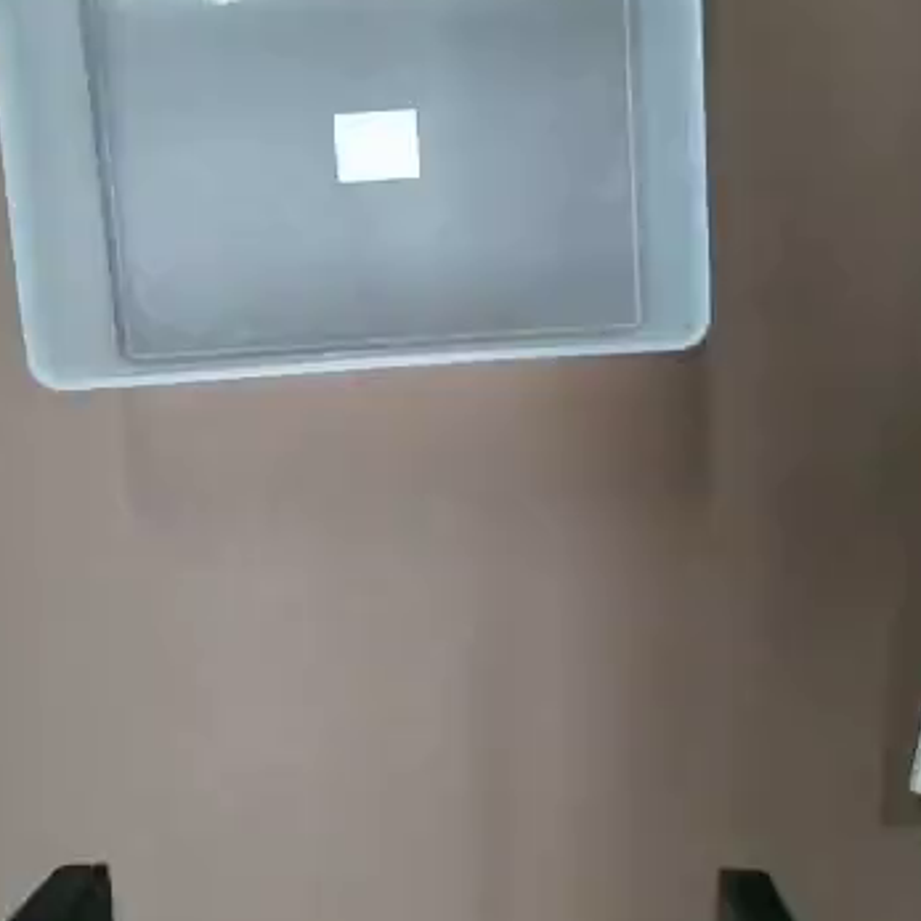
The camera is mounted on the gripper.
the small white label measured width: 4.5 centimeters
